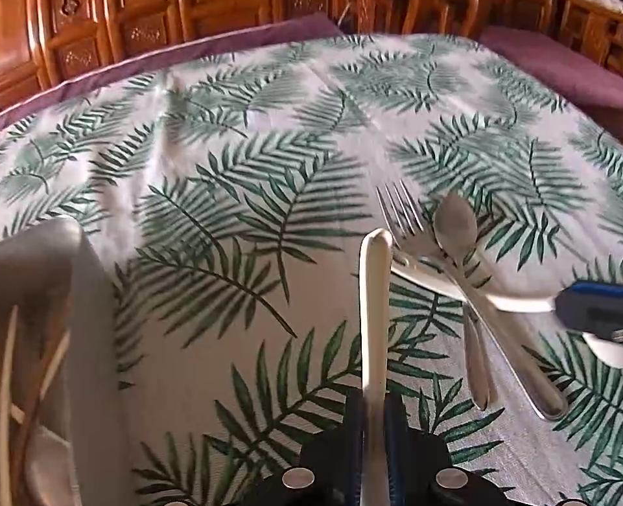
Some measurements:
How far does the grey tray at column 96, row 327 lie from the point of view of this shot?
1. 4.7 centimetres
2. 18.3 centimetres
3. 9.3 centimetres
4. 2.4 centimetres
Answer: 2. 18.3 centimetres
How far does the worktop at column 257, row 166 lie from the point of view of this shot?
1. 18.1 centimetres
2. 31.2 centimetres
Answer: 2. 31.2 centimetres
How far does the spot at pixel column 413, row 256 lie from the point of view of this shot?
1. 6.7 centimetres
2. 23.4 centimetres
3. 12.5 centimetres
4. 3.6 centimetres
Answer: 2. 23.4 centimetres
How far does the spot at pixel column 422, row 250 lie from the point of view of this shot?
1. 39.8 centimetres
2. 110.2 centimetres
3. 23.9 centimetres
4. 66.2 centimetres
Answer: 3. 23.9 centimetres
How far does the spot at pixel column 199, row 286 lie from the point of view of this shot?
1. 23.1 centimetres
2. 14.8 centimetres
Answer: 1. 23.1 centimetres
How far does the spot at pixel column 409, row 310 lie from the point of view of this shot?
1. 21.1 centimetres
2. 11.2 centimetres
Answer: 1. 21.1 centimetres
